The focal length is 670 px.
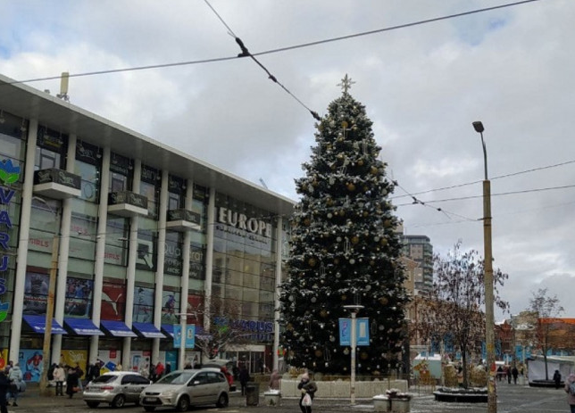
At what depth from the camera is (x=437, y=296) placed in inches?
1395

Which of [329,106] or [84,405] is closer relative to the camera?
[84,405]

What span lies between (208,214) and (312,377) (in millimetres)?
30606

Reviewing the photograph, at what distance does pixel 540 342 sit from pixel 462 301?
29.2 metres

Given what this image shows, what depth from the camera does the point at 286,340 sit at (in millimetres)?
31698

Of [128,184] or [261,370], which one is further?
[261,370]

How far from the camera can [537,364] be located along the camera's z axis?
2174 inches

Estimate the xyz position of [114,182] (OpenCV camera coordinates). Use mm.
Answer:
(-12836, -1786, 50260)

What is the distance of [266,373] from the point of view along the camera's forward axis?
61327 millimetres

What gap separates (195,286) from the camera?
191ft

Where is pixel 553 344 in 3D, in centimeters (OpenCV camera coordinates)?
(2611, 1360, 6517)

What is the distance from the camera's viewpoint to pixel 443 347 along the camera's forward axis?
149 ft

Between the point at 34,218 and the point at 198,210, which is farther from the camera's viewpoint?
the point at 198,210

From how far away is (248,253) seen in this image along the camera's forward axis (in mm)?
65659

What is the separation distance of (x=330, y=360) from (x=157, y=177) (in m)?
28.4

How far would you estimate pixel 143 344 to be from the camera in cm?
5175

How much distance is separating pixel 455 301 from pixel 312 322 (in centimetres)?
808

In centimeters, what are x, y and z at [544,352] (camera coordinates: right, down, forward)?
(2151, 1227, 5558)

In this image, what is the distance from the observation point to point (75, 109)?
42658mm

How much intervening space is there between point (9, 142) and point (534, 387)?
4079 cm

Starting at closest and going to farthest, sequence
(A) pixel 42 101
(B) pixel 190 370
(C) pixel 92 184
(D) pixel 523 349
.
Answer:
(B) pixel 190 370
(A) pixel 42 101
(C) pixel 92 184
(D) pixel 523 349

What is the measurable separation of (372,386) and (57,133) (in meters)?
27.8

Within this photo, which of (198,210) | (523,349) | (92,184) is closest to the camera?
(92,184)
